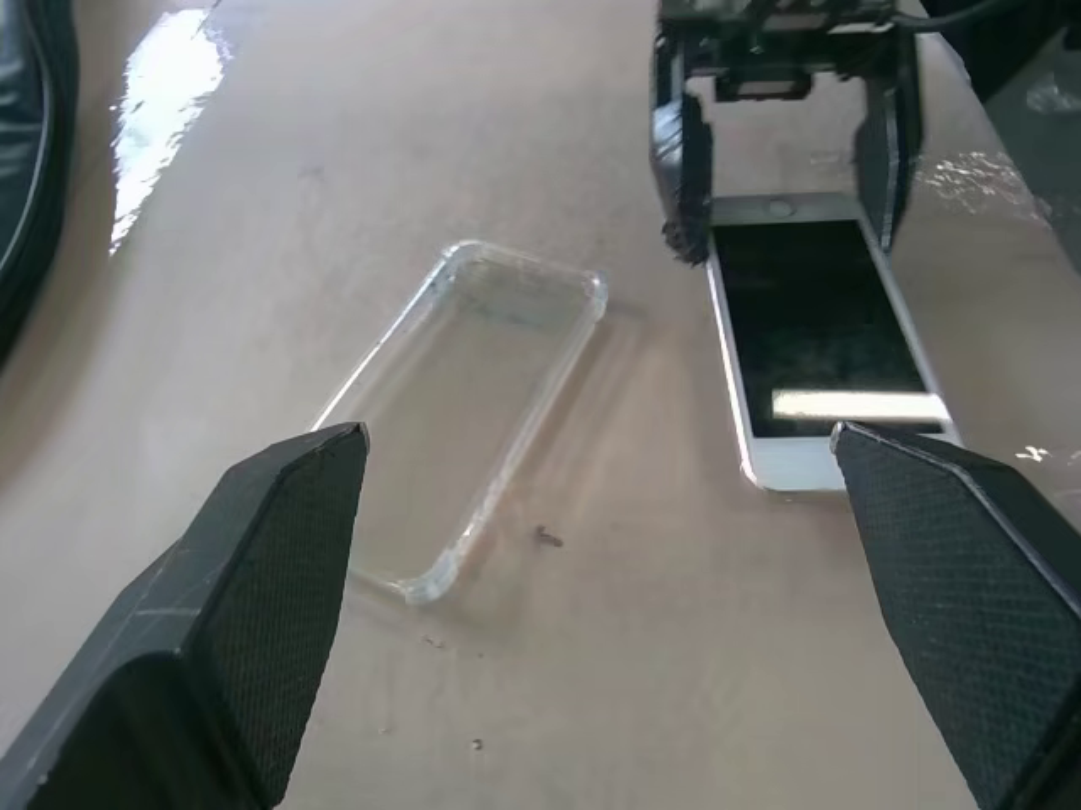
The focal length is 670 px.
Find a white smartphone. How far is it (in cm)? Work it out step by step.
Location: (820, 345)
Opposite edges: (723, 354), (909, 320)
Size in pixels = √((909 - 723)² + (354 - 320)²) = 189 px
Real size ≈ 5.7 cm
Distance = focal length × real size / size in pixels = 670 × 5.7 / 189 = 20.2 cm
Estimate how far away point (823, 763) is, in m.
0.142
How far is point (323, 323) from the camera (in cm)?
23.2
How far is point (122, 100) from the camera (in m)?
0.326
